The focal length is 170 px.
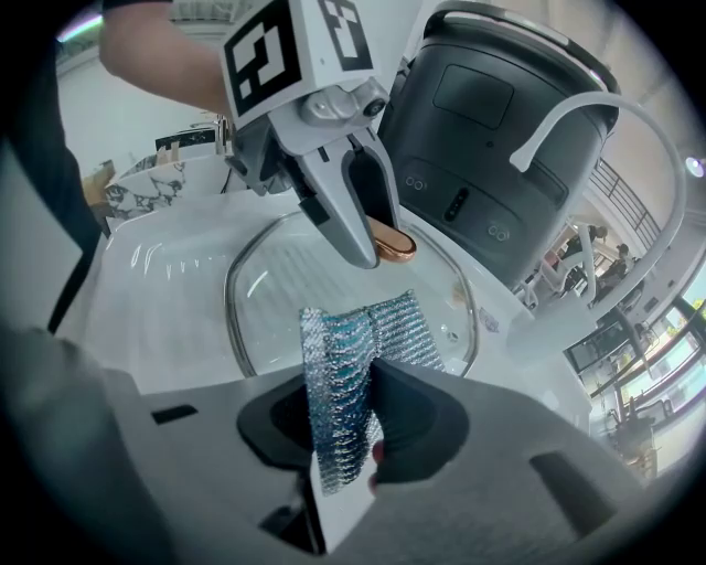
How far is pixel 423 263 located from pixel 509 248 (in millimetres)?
281

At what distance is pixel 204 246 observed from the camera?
16.8 cm

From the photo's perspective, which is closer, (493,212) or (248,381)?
(248,381)

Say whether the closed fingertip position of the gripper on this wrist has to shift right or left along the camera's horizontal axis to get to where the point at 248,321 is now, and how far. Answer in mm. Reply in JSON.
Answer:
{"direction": "left", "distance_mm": 103}

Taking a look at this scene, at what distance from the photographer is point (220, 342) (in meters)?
0.118

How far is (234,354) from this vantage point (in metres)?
0.117

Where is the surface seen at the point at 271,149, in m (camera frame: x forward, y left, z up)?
(0.081, 0.053, 0.078)

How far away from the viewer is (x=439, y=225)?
15.31 inches

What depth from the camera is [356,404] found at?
72 millimetres

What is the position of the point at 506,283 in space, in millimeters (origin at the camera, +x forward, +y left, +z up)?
(365, -415, -19)

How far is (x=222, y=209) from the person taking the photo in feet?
0.618

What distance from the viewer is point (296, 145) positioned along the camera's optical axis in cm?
7.1

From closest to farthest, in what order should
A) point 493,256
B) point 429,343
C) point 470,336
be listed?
point 429,343, point 470,336, point 493,256

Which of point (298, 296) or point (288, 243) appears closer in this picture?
point (298, 296)

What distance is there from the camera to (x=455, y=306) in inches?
7.90

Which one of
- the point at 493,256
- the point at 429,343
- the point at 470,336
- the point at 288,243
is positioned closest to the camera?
the point at 429,343

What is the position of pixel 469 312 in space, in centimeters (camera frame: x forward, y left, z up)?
(19.2, -14.9, -4.9)

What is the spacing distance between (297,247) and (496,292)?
1.067ft

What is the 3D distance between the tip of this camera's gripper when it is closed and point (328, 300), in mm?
107

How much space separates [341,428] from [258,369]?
0.324 feet

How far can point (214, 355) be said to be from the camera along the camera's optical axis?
109 mm

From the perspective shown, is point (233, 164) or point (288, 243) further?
point (288, 243)

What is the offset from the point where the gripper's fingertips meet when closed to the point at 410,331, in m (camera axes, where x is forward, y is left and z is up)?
(0.016, -0.049, 0.010)

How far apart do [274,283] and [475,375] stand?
263 mm

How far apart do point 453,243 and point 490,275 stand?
0.269 ft

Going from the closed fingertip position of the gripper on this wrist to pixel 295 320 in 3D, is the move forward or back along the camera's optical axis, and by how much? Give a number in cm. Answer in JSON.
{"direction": "forward", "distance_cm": 6.8}

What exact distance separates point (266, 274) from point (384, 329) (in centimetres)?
16.3
